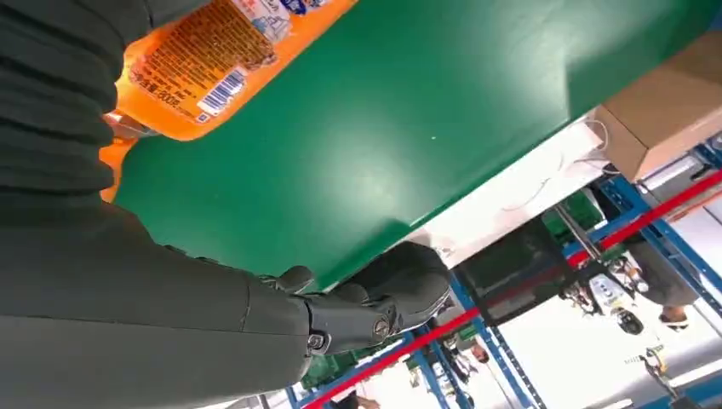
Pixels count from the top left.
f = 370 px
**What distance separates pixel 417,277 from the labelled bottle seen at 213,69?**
~66.8 centimetres

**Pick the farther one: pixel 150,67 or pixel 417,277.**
pixel 417,277

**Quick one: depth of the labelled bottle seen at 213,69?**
~18.8 centimetres

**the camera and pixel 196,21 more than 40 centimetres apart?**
no

